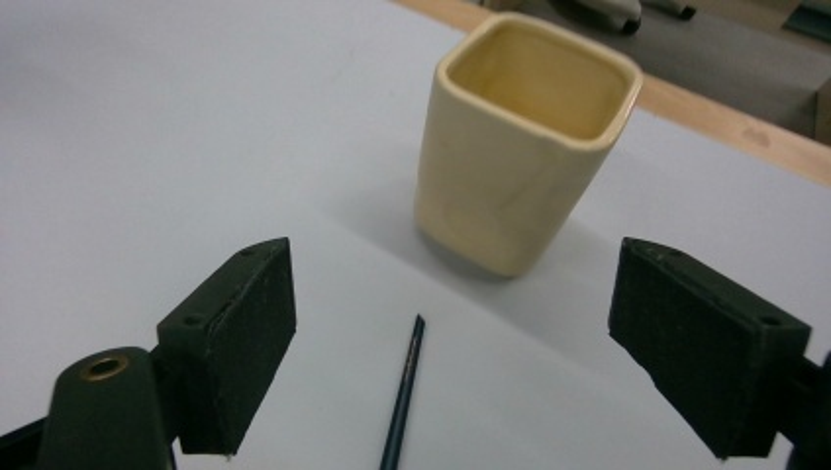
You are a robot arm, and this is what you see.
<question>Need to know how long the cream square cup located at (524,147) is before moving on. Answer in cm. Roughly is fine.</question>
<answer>~13 centimeters</answer>
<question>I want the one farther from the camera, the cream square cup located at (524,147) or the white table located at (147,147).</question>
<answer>the white table</answer>
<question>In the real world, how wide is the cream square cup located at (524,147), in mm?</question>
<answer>~77 millimeters</answer>
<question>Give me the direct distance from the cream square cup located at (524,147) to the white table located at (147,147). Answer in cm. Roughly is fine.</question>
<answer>~25 centimeters</answer>
